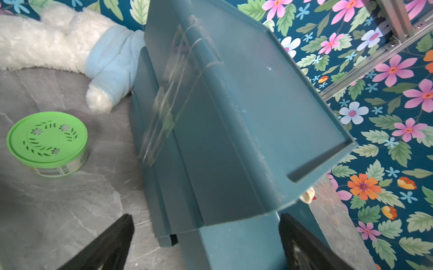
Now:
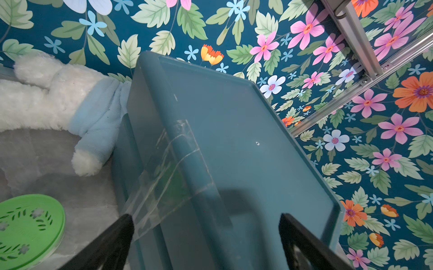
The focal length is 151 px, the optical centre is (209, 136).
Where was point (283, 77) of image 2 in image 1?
[298, 40]
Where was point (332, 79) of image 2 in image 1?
[354, 43]
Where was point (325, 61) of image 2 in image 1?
[346, 19]
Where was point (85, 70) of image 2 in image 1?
[99, 15]
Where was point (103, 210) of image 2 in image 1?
[120, 145]
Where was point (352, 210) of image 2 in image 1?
[366, 184]
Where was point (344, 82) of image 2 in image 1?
[367, 46]
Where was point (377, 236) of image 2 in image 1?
[390, 209]
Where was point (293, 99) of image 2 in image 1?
[308, 67]
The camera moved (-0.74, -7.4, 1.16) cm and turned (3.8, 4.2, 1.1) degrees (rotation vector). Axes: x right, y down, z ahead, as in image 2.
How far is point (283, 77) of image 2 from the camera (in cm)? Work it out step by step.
Match in image 1: (298, 40)
Lens distortion: small, but non-square pixels can throw off triangulation
Estimated depth: about 49.0 cm
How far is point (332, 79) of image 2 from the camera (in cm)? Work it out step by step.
Match in image 1: (354, 43)
Lens distortion: small, but non-square pixels can throw off triangulation
Estimated depth: about 55.2 cm
